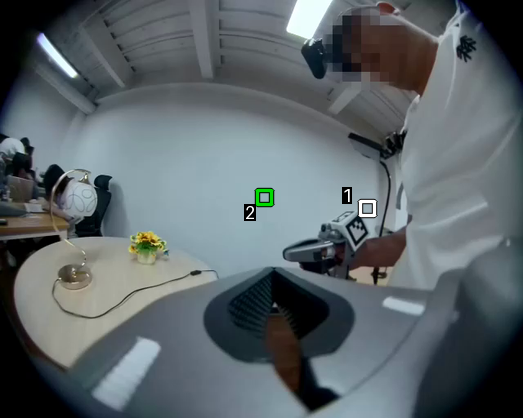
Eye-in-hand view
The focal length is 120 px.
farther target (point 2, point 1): point 1
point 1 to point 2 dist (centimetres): 148
